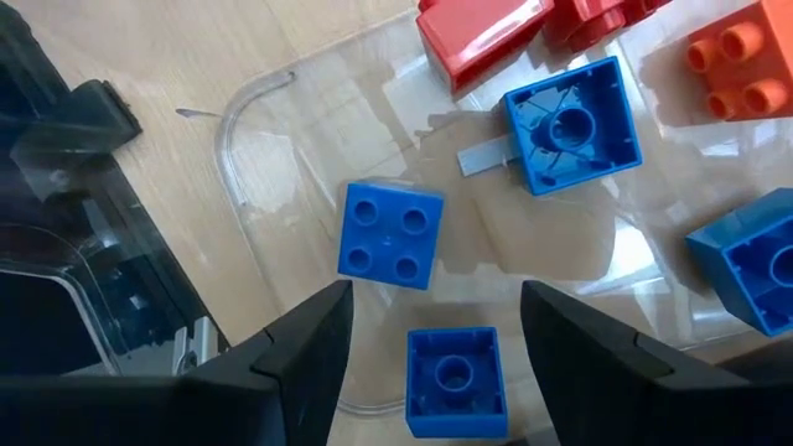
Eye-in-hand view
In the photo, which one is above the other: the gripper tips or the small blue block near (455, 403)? The gripper tips appear above the small blue block near (455, 403) in the photo.
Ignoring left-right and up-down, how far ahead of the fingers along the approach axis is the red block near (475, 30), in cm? 2.2 centimetres forward.
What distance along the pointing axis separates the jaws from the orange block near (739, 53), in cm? Close to 1.9 centimetres.
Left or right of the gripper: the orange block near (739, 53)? Easy: right.
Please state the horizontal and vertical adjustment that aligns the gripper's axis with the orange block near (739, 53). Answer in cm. Go 7.9 centimetres right and 6.1 centimetres up.
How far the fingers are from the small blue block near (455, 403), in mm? 41 millimetres in a straight line.
